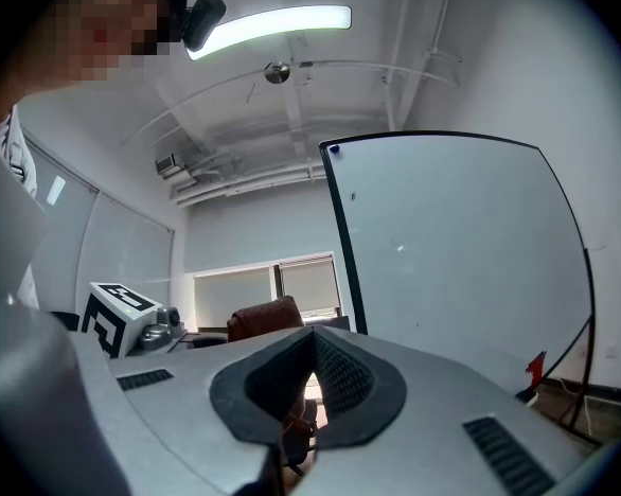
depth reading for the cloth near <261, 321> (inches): 5.7
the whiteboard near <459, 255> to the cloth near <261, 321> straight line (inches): 17.0
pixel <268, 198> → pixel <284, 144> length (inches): 36.3
